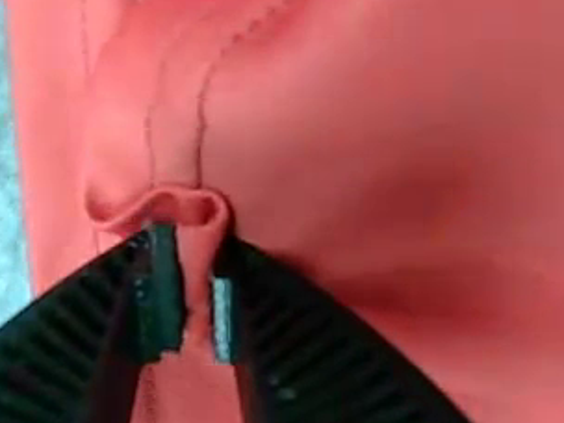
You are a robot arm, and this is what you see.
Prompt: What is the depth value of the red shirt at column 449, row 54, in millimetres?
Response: approx. 112 millimetres

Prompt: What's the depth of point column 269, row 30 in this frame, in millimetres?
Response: approx. 109 millimetres

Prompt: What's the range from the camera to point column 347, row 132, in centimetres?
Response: approx. 11.8 centimetres

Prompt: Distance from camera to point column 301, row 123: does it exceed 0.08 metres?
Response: yes

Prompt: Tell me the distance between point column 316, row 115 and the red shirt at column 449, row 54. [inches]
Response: approx. 0.8 inches

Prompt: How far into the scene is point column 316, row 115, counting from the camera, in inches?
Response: approx. 4.5 inches

